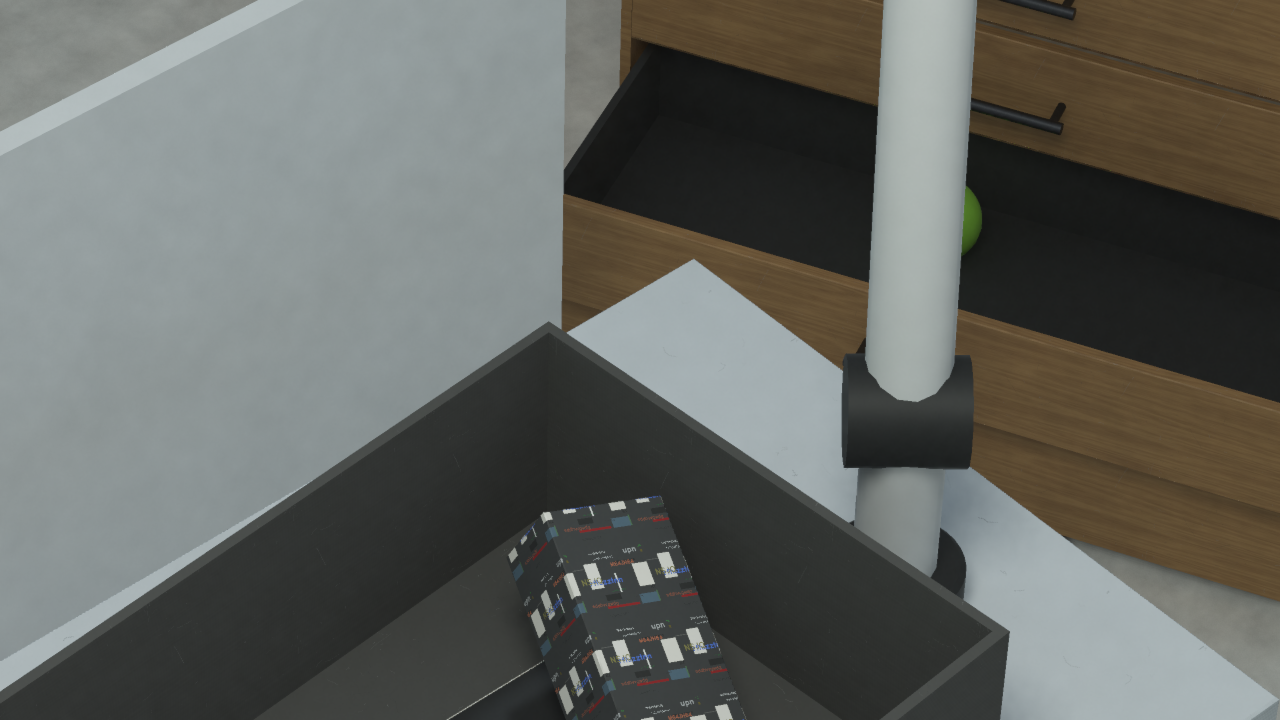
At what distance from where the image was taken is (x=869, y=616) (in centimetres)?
290.5

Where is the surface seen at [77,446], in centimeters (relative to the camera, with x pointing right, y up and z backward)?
(-39.5, -6.1, -320.6)

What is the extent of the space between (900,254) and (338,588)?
431mm

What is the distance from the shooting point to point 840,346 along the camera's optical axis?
3968 mm

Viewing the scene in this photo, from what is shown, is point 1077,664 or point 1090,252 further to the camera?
point 1090,252

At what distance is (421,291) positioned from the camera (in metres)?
3.387

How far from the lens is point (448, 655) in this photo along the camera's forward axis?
3022 millimetres

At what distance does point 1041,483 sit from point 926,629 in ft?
3.803

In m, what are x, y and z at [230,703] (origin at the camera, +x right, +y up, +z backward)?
(-0.264, -0.221, -2.945)

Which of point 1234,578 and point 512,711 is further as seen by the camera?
point 1234,578

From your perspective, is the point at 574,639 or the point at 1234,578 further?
the point at 1234,578

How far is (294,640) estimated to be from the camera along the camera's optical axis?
296.5 centimetres

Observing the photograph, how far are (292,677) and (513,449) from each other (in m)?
0.215

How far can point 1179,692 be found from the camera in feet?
9.895

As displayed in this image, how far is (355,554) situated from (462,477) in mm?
98

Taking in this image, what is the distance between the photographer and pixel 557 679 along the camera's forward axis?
2933 mm

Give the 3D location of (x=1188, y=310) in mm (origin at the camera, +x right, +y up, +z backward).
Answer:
(489, 44, -4073)

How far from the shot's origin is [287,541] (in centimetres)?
290.1

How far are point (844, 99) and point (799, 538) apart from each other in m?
1.286

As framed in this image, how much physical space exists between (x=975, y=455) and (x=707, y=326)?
800mm

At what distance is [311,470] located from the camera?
3412 mm
